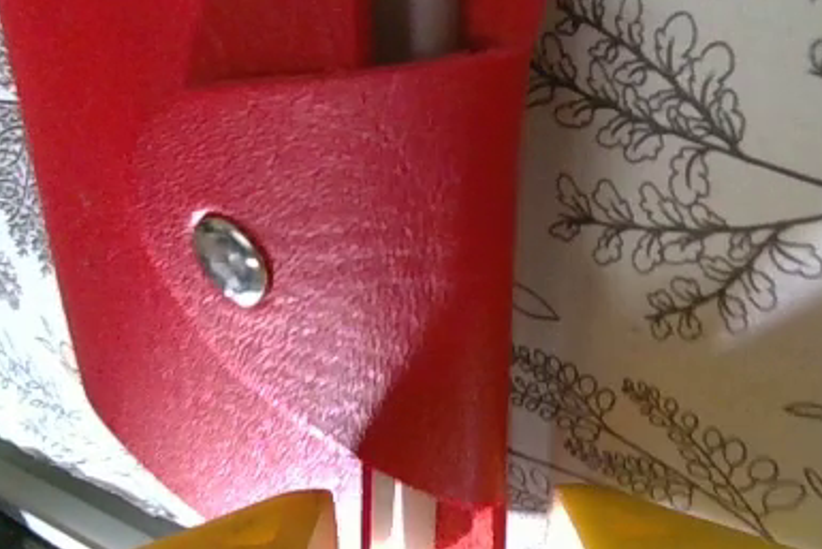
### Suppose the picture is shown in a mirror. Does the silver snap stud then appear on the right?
yes

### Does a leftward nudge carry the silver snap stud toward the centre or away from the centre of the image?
away from the centre

